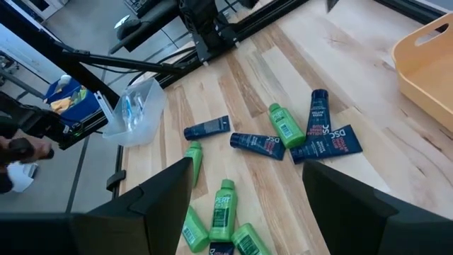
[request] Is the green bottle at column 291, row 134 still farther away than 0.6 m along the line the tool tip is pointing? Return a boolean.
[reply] False
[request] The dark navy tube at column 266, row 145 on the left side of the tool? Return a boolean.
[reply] False
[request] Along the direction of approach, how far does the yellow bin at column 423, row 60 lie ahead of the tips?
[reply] About 0.277 m.
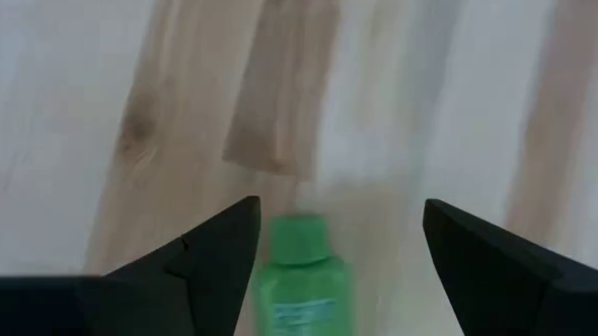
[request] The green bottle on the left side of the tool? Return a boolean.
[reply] True
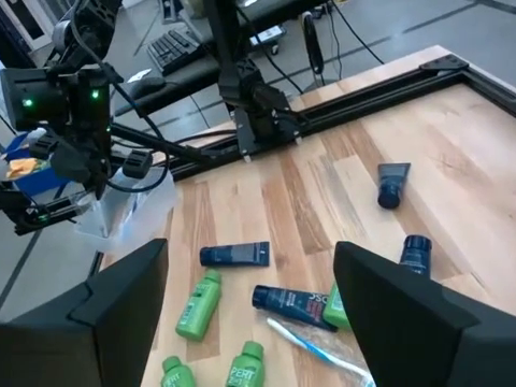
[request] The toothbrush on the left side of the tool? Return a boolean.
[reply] False
